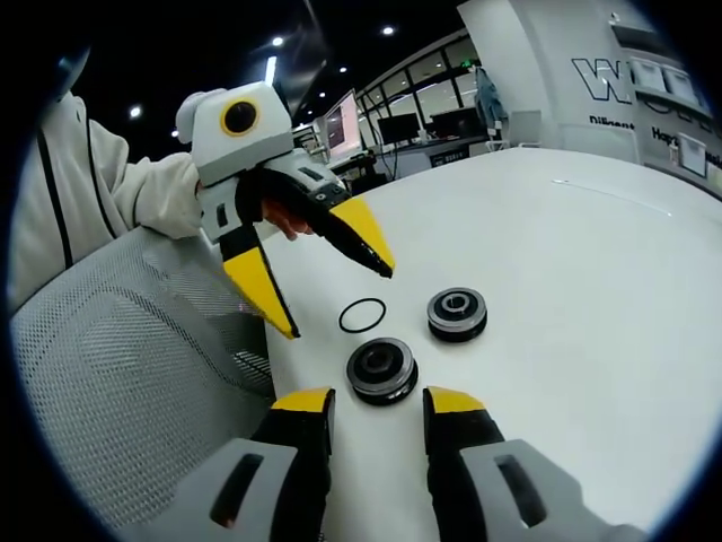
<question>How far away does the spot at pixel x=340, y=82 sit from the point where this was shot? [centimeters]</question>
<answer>355.5 centimeters.</answer>
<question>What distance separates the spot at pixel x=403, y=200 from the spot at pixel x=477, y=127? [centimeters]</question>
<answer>244.0 centimeters.</answer>
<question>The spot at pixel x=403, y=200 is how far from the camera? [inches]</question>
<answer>19.0 inches.</answer>
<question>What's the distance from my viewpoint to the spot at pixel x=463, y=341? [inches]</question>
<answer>5.7 inches.</answer>
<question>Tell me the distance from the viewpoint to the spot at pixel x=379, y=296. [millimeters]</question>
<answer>225 millimeters.</answer>
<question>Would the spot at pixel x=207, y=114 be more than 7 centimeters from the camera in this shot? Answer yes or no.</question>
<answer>Yes.</answer>
